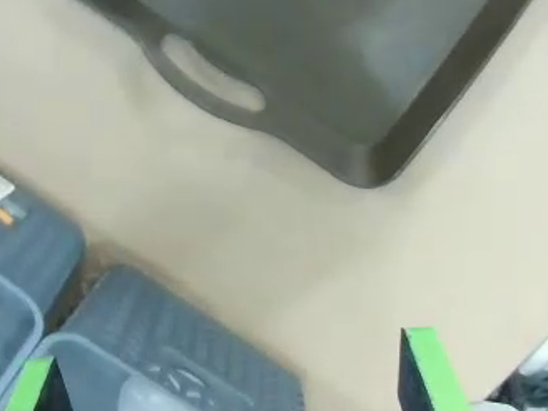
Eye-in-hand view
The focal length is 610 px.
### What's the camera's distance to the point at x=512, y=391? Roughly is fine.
That's 64 centimeters.

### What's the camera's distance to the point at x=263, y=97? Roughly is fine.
That's 42 centimeters.

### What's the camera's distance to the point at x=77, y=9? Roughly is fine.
That's 40 centimeters.

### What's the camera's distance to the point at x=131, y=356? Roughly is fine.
That's 37 centimeters.

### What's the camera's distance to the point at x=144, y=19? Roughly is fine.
That's 39 centimeters.

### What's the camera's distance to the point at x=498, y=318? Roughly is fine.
That's 49 centimeters.

